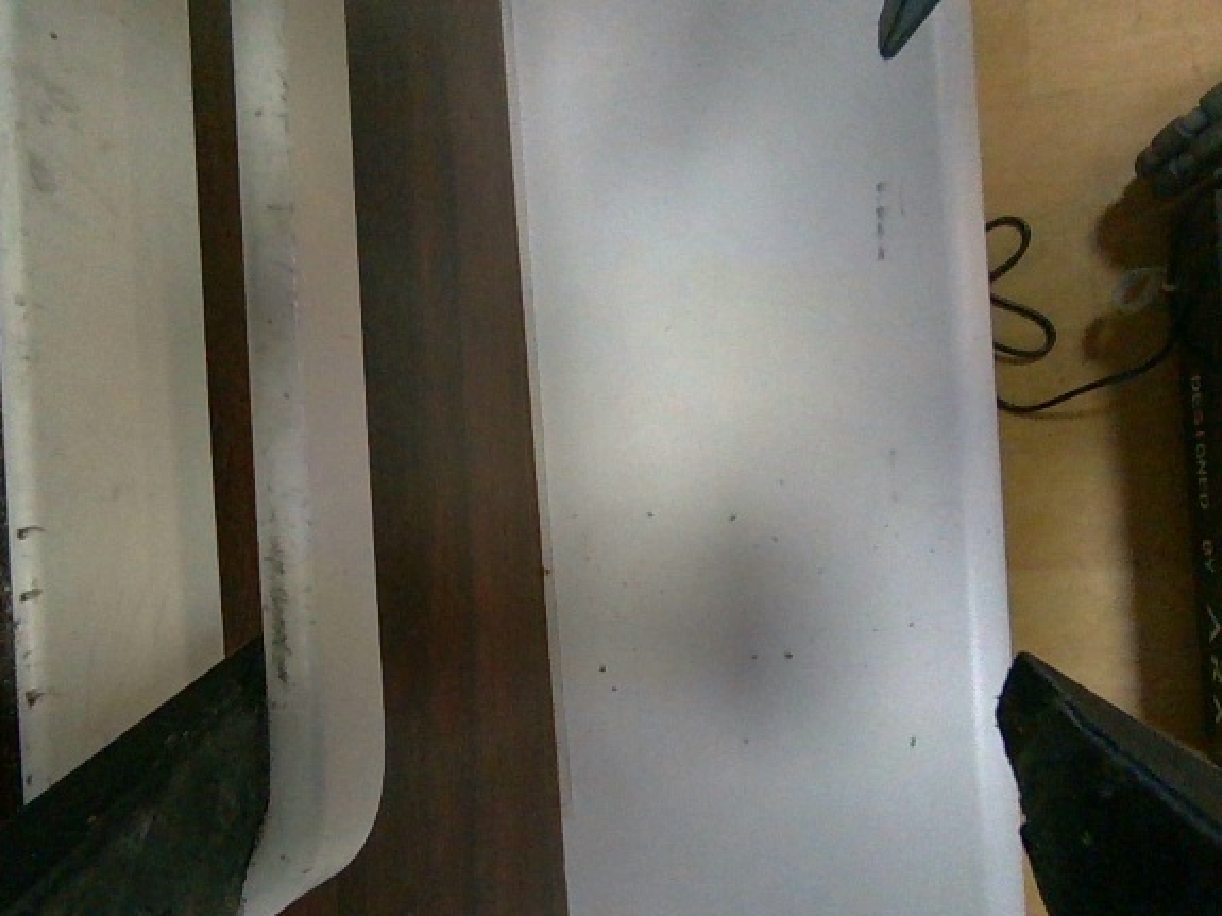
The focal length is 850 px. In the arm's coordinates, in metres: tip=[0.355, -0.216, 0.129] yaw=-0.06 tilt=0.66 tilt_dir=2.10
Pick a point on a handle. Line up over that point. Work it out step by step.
Handle: at (309, 534)
Where the gripper would land: (795, 595)
Offset right in the picture ~ -0.030 m
Offset up in the picture ~ 0.015 m
Picture right, in the arm's axes = (cos(yaw), sin(yaw)) = (cos(-0.06), sin(-0.06)) = (0.998, -0.060)
Picture up, in the arm's axes = (-sin(yaw), cos(yaw)) = (0.060, 0.998)
Move = offset right * picture right + offset up * picture up = -0.030 * (0.998, -0.060) + 0.015 * (0.060, 0.998) = (-0.029, 0.017) m
Target = tip + move = (0.355, -0.216) + (-0.029, 0.017) = (0.326, -0.199) m
Length of the move = sqrt((-0.029)**2 + 0.017**2) = 0.034 m
Lined up to begin with (within 0.02 m)? 0.034 >= 0.02, so no
